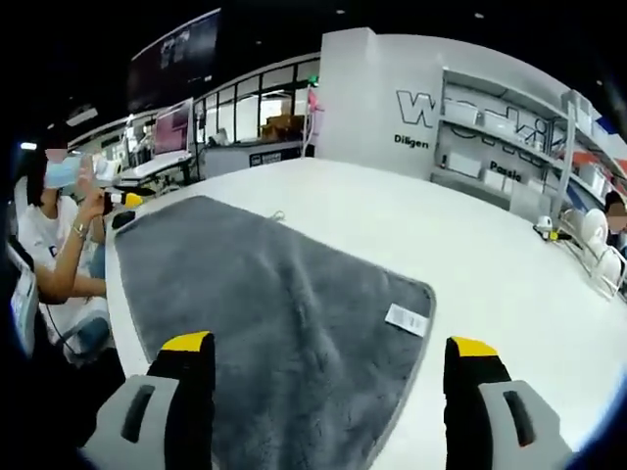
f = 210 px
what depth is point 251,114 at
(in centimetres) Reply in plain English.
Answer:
The camera depth at point 251,114 is 404.2 centimeters.
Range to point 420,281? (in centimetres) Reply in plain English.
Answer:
From the viewpoint of this photo, point 420,281 is 28.3 centimeters away.
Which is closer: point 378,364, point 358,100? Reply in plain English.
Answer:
Between point 378,364 and point 358,100, the one closer to the camera is point 378,364.
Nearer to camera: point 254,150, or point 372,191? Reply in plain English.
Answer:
Of point 254,150 and point 372,191, the shallower in depth is point 372,191.
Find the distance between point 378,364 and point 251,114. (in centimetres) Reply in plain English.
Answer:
The real-world distance between point 378,364 and point 251,114 is approximately 535.7 centimeters.
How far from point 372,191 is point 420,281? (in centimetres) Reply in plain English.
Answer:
The segment joining point 420,281 and point 372,191 has a length of 46.9 centimeters.
